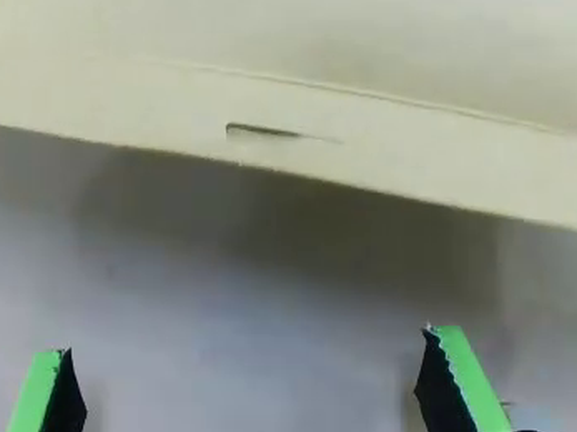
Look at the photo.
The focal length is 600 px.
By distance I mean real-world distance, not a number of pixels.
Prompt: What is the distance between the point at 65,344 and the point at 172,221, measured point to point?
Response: Around 0.049 meters, point to point.

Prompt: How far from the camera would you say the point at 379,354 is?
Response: Somewhere near 0.170 meters.

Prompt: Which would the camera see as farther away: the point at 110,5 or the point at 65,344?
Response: The more distant is the point at 65,344.

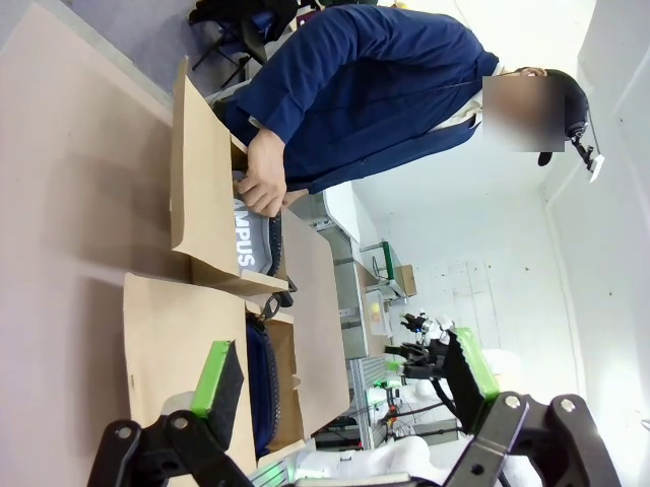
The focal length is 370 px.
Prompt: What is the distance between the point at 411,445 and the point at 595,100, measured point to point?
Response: Around 3.080 meters, point to point.

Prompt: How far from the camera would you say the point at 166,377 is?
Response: Somewhere near 0.344 meters.

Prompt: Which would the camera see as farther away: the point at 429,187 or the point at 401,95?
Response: The more distant is the point at 429,187.

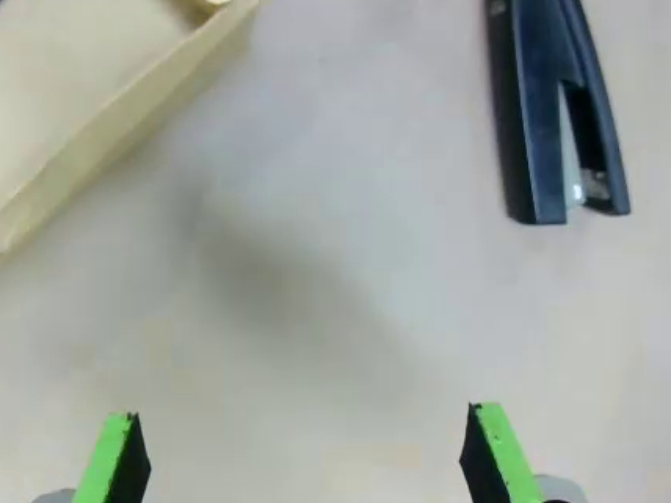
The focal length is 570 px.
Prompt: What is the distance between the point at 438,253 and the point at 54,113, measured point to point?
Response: Around 0.179 meters, point to point.

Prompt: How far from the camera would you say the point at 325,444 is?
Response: Somewhere near 0.264 meters.

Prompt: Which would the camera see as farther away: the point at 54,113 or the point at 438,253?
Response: The more distant is the point at 438,253.

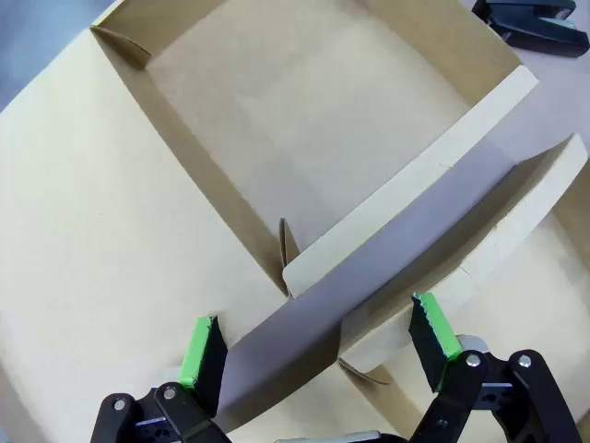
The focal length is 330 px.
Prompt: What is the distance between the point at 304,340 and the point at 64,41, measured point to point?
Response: Around 0.442 meters, point to point.

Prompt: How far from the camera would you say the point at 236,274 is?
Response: Somewhere near 0.159 meters.

